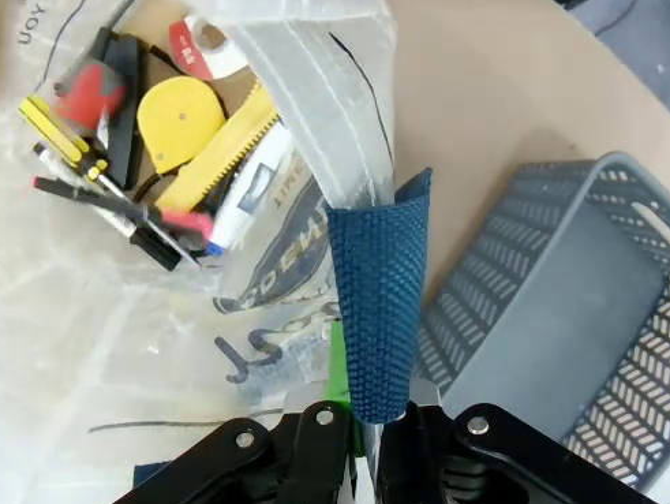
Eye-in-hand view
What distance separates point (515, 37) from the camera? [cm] ~35.4 centimeters.
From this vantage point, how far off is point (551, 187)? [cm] ~29.9 centimeters.
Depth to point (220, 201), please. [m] ~0.334 meters.
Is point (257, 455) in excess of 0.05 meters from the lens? Yes.
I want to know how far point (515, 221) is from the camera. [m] ~0.327 meters.
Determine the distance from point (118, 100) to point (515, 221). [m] ~0.289 meters.
